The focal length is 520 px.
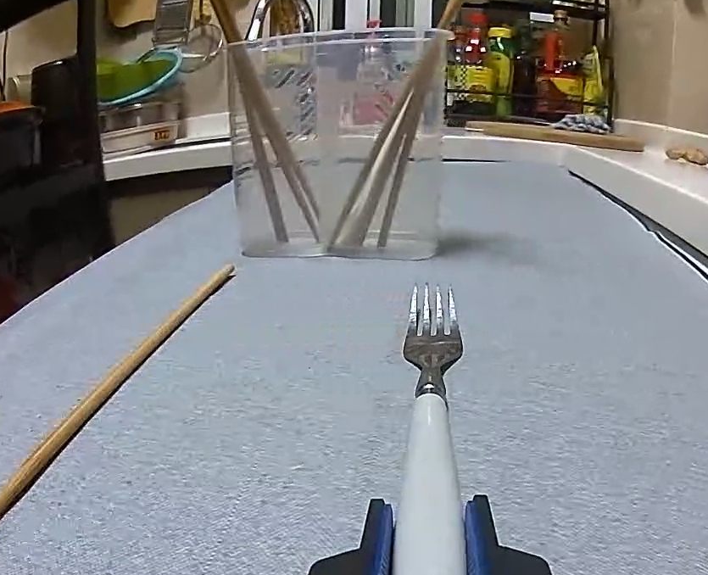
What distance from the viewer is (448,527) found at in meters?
0.11

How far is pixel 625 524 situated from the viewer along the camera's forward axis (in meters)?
0.12

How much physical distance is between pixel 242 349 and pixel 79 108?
2.702 feet

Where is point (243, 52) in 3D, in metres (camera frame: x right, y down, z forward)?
(-0.079, -0.163, 0.327)

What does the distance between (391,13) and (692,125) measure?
0.89m

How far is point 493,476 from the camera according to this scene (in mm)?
141

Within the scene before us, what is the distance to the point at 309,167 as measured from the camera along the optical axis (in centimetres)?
35.1

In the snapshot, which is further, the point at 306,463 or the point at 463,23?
the point at 463,23

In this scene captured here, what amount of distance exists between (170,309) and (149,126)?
1152mm

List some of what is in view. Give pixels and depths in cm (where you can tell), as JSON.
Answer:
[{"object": "fork", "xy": [430, 429], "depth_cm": 15.2}, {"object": "clear plastic holder", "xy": [339, 145]}]

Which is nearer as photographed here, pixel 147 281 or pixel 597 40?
pixel 147 281

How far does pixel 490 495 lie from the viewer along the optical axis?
0.436ft

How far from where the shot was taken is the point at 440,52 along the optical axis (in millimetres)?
312

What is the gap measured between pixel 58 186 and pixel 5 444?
73.0cm

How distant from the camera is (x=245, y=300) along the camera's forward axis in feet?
0.94

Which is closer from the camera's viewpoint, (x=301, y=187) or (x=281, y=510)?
(x=281, y=510)

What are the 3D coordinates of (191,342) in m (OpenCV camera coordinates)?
(-0.078, 0.024, 0.241)

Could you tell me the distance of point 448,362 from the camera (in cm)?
20.7
